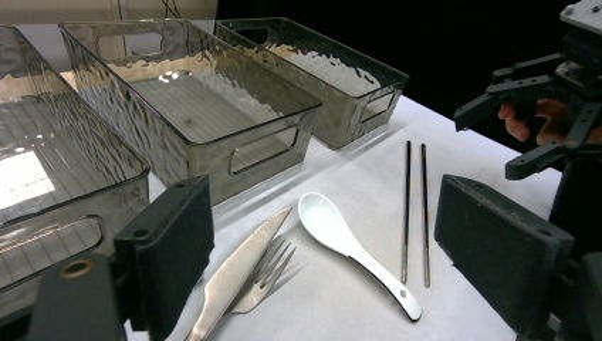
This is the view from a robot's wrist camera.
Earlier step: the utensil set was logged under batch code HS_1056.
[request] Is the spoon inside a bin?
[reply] No, the spoon is lying on the table.
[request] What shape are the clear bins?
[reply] Rectangular, with open tops
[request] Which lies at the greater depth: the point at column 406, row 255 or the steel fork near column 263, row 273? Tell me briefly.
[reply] The more distant is the point at column 406, row 255.
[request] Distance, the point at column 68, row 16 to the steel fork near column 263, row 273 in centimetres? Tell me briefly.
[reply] It comes to 119.3 centimetres.
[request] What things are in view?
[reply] Bins, knife, fork, spoon, chopsticks, grippers
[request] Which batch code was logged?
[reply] HS_1056
